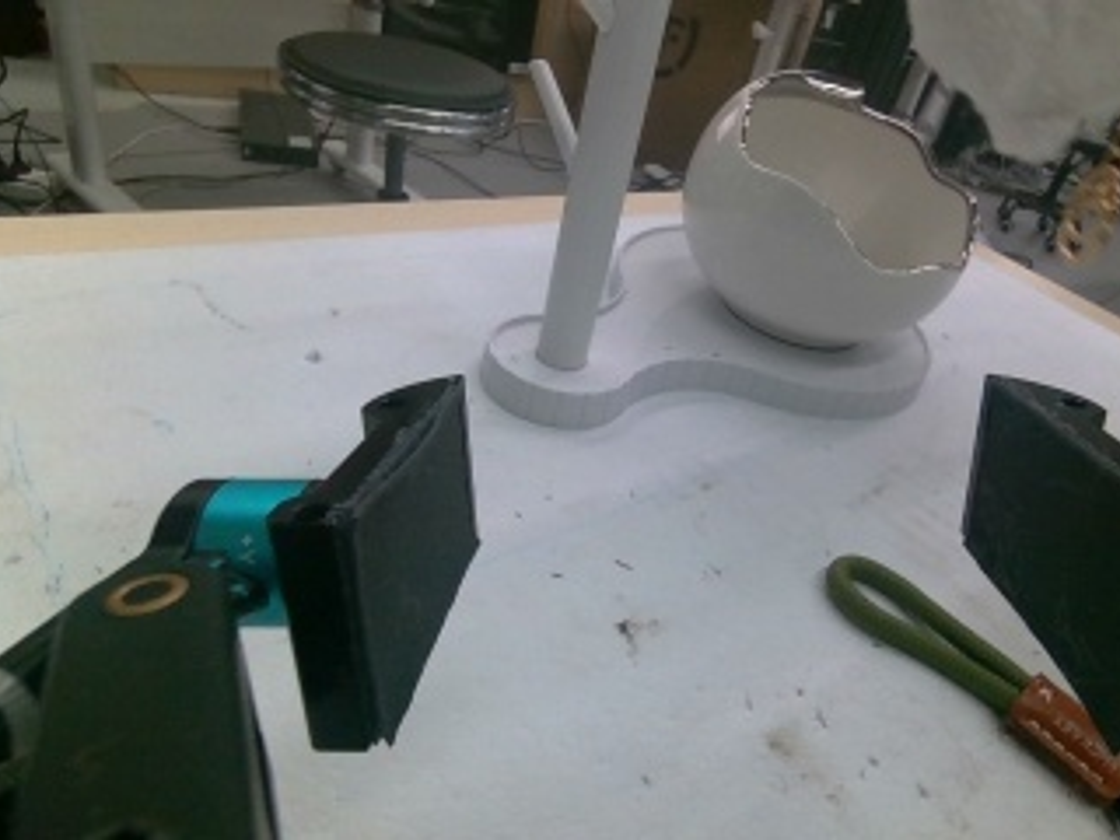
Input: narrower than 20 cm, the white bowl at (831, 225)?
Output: yes
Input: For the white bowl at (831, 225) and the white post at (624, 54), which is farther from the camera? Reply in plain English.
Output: Ranking the white bowl at (831, 225) and the white post at (624, 54) by depth, the farther comes out as the white bowl.
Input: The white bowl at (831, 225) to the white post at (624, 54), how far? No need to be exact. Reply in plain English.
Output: The estimated distance from the white post at (624, 54) to the white bowl at (831, 225) is 11 cm.
